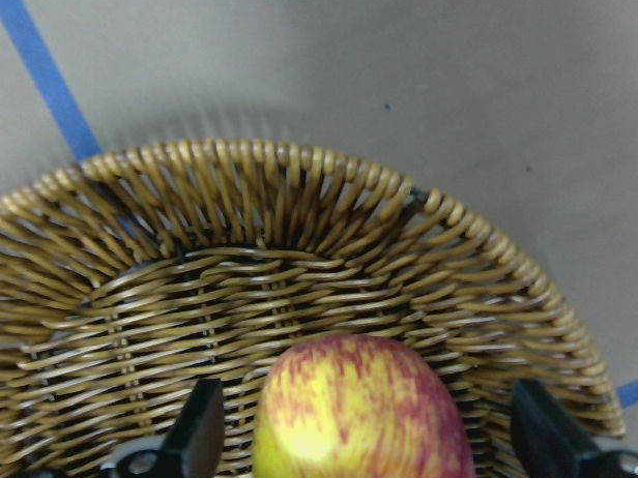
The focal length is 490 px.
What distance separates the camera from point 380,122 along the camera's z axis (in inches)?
6.86

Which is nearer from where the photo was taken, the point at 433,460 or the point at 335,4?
the point at 433,460

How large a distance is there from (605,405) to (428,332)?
2.41 inches

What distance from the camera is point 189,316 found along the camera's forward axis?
0.595 ft

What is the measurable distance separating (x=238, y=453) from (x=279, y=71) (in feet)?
0.488

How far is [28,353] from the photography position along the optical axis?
18.4 centimetres

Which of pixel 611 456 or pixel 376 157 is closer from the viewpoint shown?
pixel 611 456

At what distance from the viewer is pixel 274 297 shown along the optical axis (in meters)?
0.182

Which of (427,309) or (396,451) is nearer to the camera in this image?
(396,451)

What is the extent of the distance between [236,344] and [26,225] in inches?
3.25

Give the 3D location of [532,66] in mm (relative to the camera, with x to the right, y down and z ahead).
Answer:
(76, -61, 170)

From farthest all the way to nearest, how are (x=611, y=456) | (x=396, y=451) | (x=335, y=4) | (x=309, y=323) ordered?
(x=309, y=323) → (x=335, y=4) → (x=396, y=451) → (x=611, y=456)

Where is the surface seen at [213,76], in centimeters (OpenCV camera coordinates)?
(-3.7, -5.8, 17.0)

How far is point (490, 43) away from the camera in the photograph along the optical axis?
168 mm

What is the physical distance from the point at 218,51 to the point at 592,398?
172 millimetres

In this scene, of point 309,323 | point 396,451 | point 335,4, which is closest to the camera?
point 396,451

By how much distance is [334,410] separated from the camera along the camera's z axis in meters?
0.136

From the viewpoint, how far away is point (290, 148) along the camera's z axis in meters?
0.139

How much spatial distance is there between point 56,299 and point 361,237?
11.1 cm

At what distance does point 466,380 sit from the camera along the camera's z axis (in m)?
0.188

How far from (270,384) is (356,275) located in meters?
0.052

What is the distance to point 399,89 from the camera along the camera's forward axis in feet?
0.562

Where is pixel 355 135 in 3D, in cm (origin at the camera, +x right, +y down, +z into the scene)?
(1.3, -3.8, 17.5)
